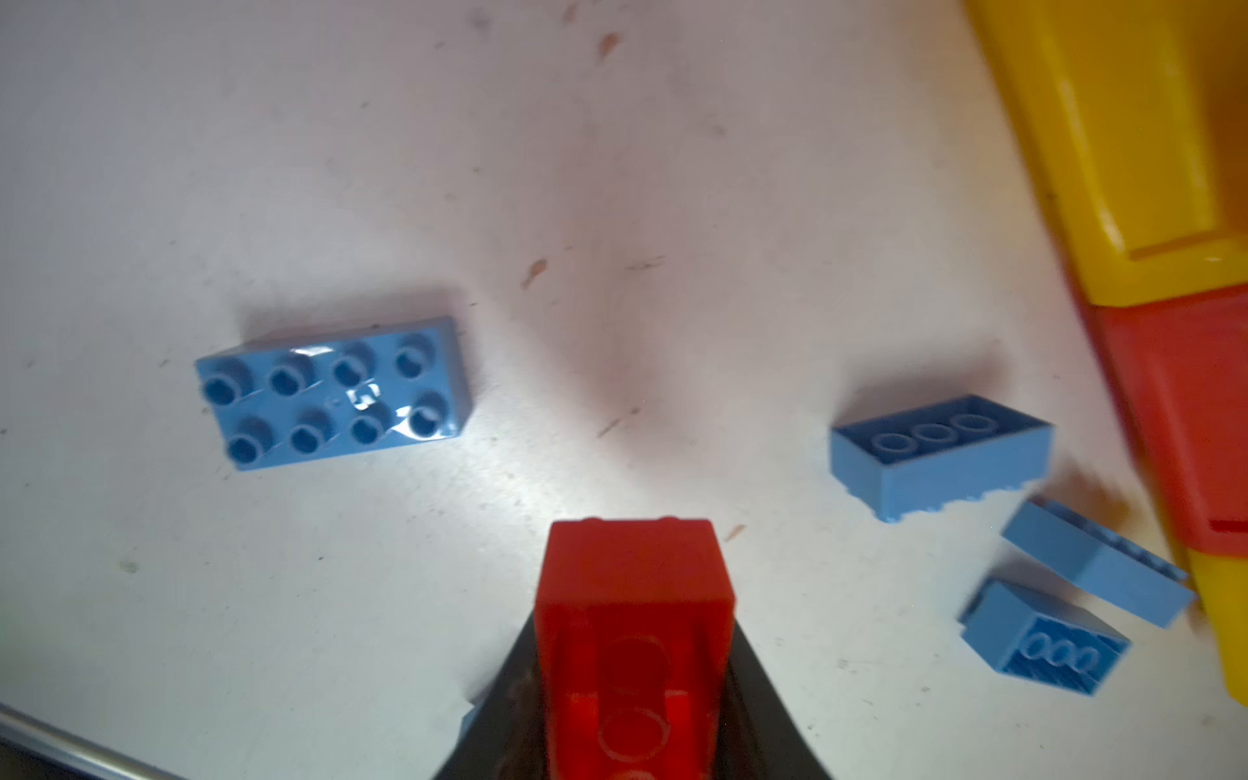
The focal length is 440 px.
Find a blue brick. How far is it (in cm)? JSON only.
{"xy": [305, 399], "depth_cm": 12.4}
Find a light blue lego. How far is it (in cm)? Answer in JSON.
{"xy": [1098, 561], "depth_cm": 17.1}
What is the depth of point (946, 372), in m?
0.17
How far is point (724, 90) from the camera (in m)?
0.13
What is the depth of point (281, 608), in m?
0.16
